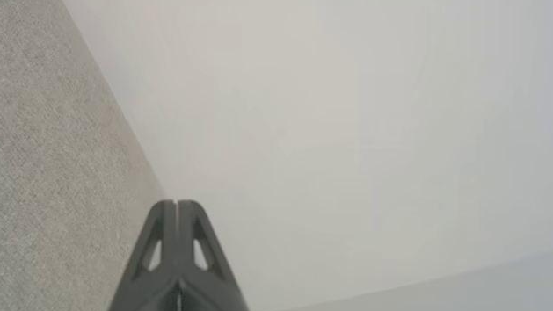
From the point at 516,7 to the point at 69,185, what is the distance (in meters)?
0.508

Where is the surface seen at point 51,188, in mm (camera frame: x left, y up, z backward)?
(120, -18, -211)

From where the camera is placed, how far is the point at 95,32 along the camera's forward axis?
511 millimetres

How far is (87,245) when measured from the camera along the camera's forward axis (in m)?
0.227

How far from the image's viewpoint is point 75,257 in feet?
0.701

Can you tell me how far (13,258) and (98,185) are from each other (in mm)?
86

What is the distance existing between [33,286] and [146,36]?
0.406m

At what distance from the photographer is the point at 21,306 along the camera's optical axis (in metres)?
0.172

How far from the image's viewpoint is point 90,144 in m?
0.264

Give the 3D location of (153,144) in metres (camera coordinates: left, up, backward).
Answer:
(0.185, 0.018, -0.624)

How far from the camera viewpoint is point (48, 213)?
20.4 centimetres

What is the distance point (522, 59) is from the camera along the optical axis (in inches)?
22.01

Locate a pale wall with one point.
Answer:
[370, 56]

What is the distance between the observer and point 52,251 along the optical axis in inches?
7.85
